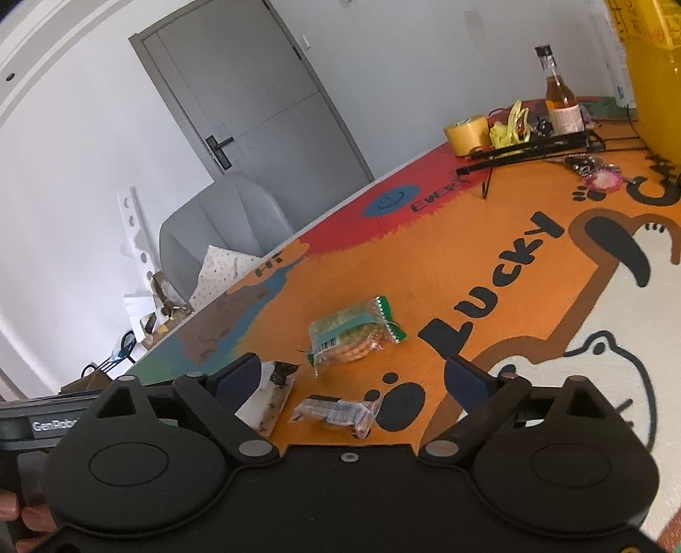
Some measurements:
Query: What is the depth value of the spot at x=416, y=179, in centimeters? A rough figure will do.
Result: 49 centimeters
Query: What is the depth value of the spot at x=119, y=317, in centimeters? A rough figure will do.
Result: 167 centimeters
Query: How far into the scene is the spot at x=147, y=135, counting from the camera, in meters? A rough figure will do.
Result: 1.43 meters
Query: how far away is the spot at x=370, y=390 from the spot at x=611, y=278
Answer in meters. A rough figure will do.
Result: 0.19 meters
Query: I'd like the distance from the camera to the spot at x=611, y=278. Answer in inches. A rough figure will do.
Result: 7 inches
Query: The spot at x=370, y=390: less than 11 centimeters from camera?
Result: no
